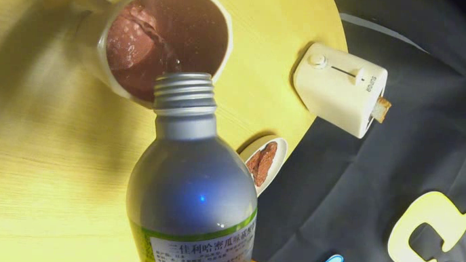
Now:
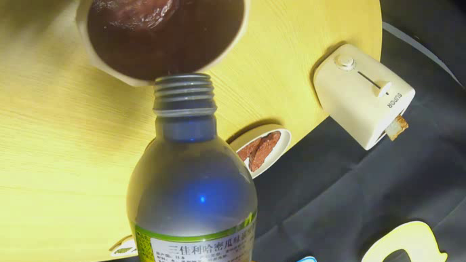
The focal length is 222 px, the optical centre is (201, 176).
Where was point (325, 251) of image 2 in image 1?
[349, 246]
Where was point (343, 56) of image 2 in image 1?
[315, 56]
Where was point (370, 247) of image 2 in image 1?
[391, 230]
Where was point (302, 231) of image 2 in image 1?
[321, 232]
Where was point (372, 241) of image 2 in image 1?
[392, 224]
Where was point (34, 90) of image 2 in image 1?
[39, 134]
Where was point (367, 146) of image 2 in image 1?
[359, 134]
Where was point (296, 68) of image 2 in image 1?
[276, 77]
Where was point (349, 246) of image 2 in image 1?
[371, 235]
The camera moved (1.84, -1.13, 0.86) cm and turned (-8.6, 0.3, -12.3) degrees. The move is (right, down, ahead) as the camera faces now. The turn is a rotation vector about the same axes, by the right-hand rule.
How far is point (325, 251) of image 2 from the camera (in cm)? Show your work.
In image 1: (349, 246)
Lens distortion: too large to triangulate
Depth ≈ 58.1 cm
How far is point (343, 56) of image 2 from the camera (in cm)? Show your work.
In image 1: (315, 56)
Lens distortion: too large to triangulate
Depth ≈ 27.8 cm
